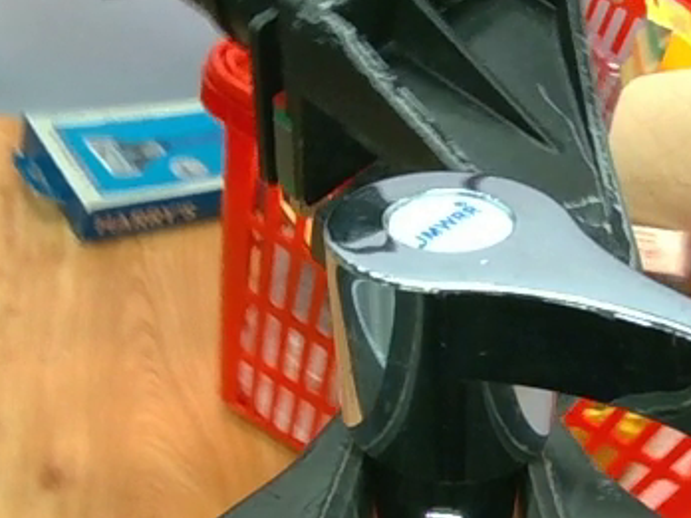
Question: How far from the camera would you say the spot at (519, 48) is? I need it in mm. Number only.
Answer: 185

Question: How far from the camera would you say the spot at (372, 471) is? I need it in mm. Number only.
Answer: 113

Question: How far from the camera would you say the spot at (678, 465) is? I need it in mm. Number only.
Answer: 365

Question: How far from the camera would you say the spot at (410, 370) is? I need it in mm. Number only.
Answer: 95

